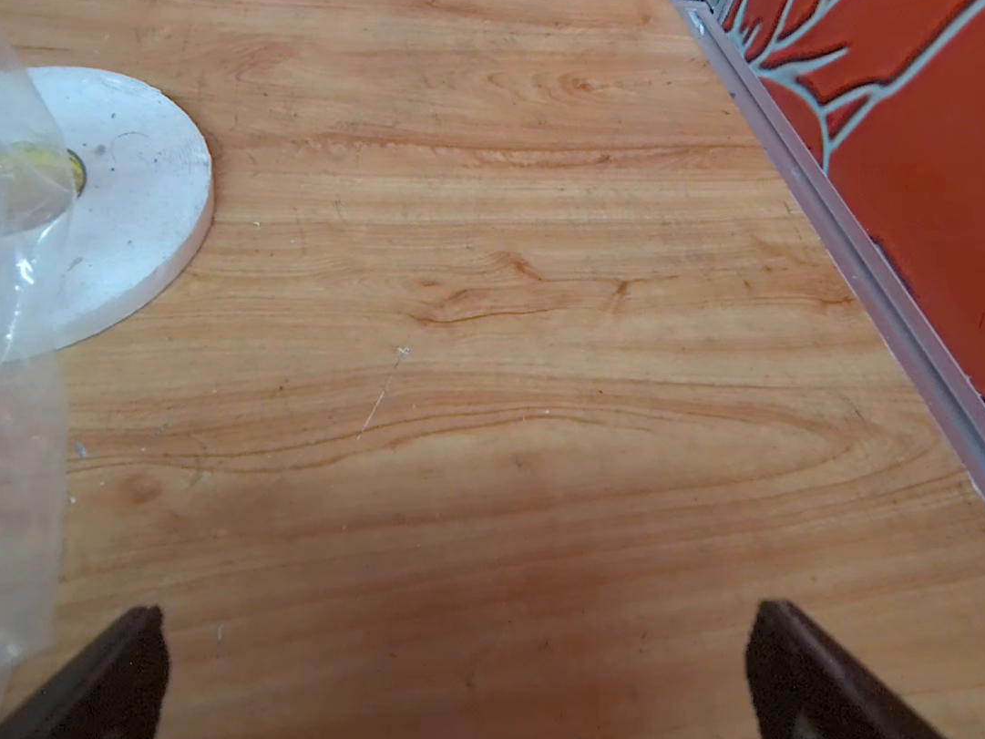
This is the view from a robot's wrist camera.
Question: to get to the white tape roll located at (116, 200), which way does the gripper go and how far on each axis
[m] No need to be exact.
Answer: Left by 0.12 m, up by 0.02 m, forward by 0.14 m

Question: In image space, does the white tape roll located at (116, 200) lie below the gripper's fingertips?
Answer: No

